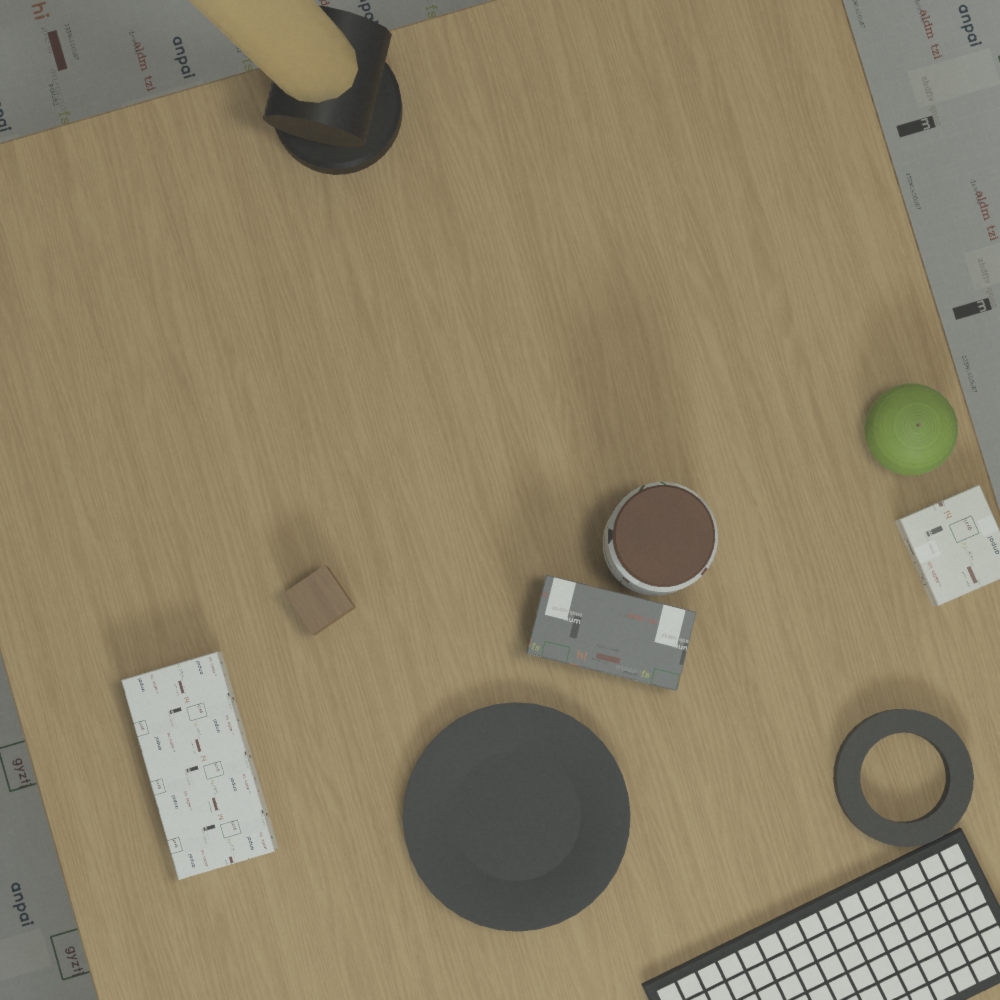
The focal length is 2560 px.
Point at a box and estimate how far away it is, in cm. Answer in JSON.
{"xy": [199, 765], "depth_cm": 214.1}
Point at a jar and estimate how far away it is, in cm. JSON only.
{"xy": [660, 539], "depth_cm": 205.5}
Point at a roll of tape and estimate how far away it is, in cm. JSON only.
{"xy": [950, 796], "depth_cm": 215.2}
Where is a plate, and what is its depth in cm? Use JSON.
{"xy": [516, 816], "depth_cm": 217.2}
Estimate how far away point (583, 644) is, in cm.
211.4
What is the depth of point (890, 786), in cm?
217.7
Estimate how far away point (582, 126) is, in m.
2.215
